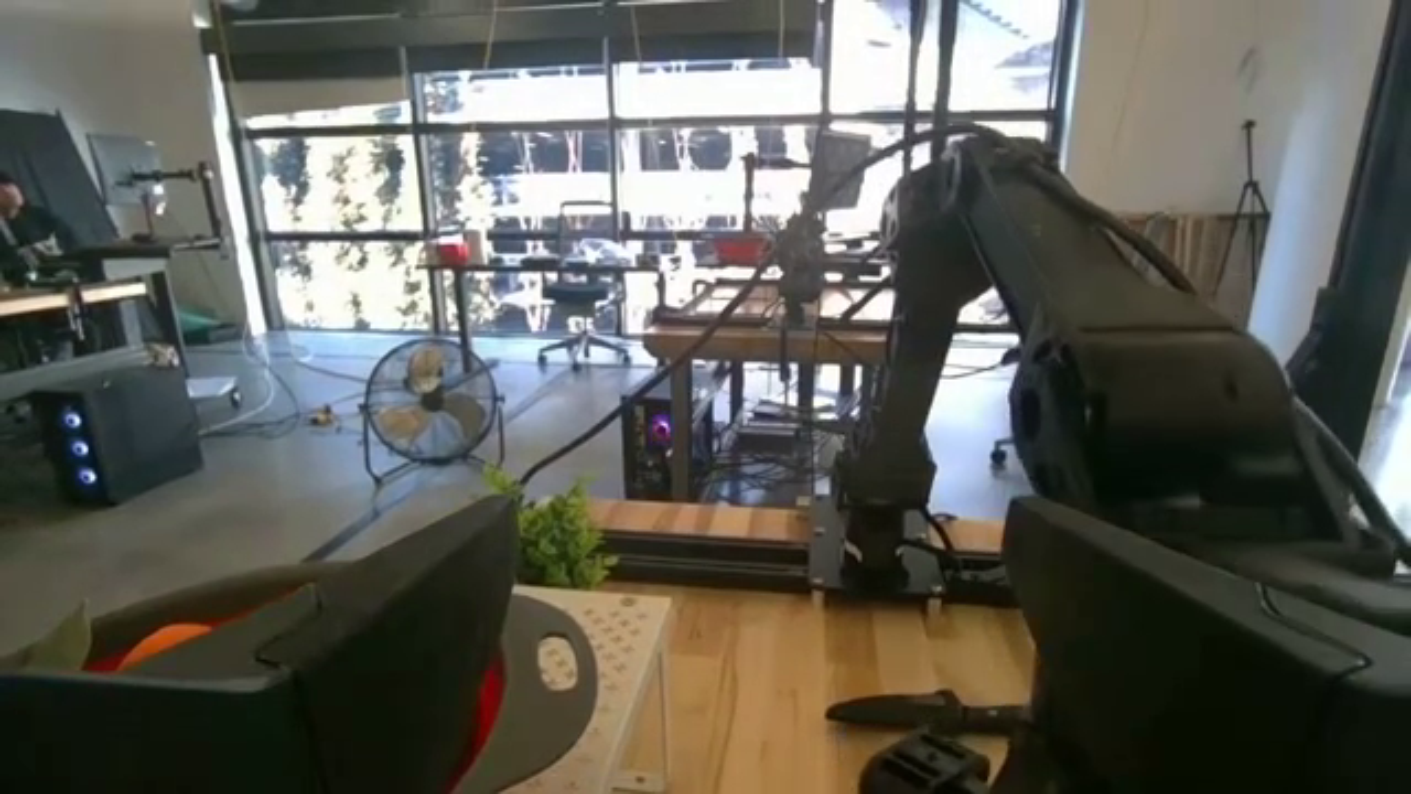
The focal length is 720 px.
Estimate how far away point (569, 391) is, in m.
4.176
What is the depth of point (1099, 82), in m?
3.787
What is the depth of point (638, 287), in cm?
446.5
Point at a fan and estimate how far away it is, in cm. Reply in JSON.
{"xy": [433, 398], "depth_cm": 313.3}
